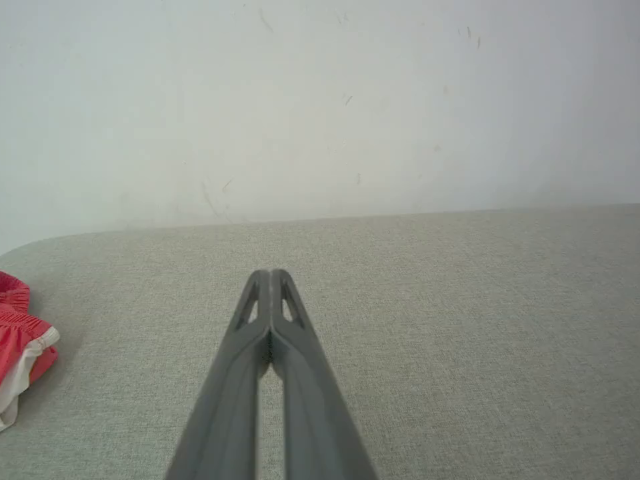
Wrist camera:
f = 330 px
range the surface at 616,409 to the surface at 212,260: 14.0 inches.
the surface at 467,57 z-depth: 19.8 inches.
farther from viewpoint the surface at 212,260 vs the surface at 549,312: The surface at 212,260.
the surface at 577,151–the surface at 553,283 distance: 16.3 inches.
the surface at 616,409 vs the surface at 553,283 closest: The surface at 616,409.
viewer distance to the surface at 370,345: 10.2 inches.
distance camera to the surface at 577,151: 24.2 inches.
